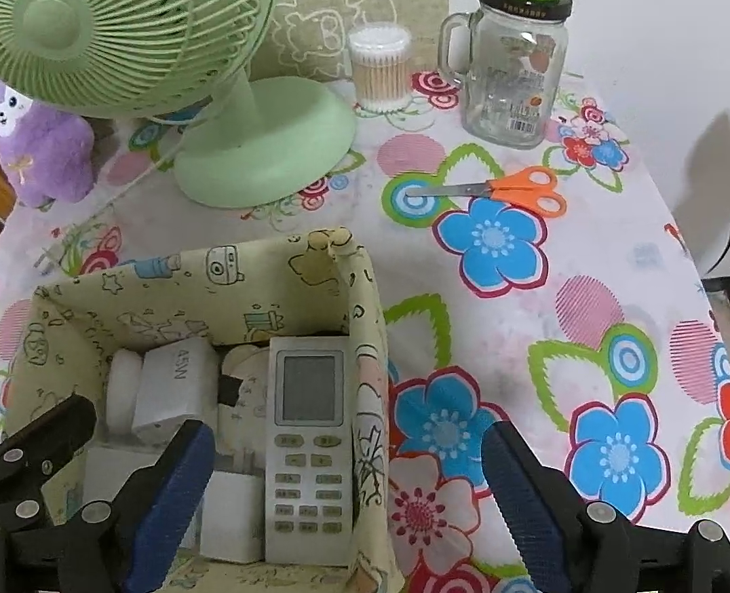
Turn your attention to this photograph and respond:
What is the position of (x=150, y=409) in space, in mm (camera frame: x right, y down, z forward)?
(-117, 61, 201)

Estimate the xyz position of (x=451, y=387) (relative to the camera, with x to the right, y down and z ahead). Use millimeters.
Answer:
(52, 53, 241)

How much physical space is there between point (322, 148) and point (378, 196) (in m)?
0.067

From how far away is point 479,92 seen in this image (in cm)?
29.9

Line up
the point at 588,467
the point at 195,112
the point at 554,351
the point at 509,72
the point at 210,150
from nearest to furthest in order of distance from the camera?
the point at 588,467 < the point at 554,351 < the point at 509,72 < the point at 210,150 < the point at 195,112

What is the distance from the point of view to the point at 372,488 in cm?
12.8

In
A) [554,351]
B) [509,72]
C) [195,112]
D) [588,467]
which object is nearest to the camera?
[588,467]

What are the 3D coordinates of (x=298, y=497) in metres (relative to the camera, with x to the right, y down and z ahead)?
(-0.032, 0.098, 0.185)

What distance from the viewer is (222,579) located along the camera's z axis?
0.431 feet

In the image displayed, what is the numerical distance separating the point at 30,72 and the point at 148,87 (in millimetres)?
77

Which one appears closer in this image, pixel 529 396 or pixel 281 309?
pixel 281 309

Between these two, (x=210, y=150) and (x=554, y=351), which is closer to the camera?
(x=554, y=351)

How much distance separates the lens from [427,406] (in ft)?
0.779

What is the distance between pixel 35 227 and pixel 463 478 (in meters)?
0.486

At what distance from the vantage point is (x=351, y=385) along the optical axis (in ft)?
0.523

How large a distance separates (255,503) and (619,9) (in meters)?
0.563

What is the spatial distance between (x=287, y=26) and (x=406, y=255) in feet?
0.890

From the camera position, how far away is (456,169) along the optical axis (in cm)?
32.5

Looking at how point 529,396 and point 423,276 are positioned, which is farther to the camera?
point 423,276

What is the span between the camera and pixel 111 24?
0.456 ft

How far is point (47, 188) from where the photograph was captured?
1.108 ft

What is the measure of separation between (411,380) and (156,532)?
19.0cm

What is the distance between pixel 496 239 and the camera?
0.288 metres
